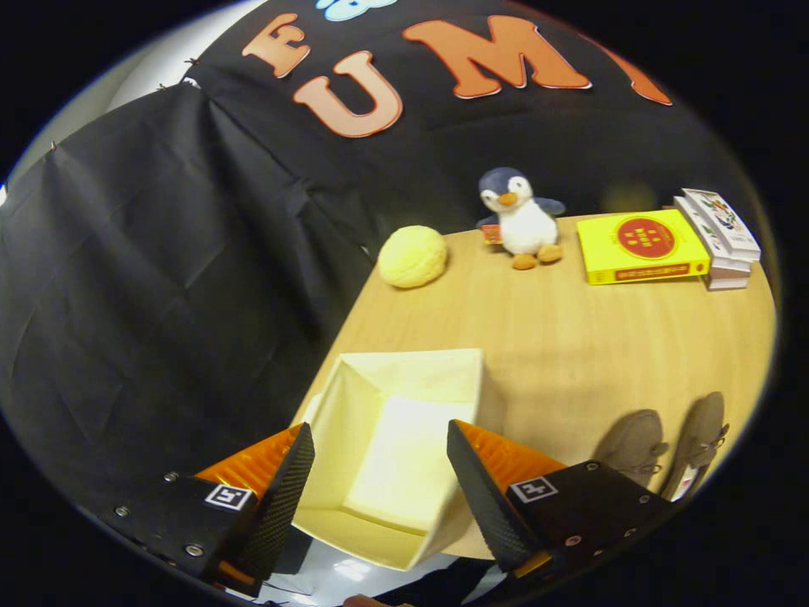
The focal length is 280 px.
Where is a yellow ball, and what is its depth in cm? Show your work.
Pixel: (413, 255)
Opposite edges: (377, 257), (447, 257)
Apparent size = 447 - 377 = 70 px
Physical size ≈ 16.5 cm
Distance from the camera = focal length * physical size / apparent size = 280 * 16.5 / 70 = 66.0 cm
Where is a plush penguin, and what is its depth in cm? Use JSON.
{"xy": [522, 217], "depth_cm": 47.2}
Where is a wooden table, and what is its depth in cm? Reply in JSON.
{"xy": [585, 337], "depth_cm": 35.4}
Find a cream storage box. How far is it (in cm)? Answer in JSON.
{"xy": [408, 396], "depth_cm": 43.4}
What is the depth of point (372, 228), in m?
1.064
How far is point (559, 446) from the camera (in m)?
0.272
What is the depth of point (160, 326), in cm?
62.1
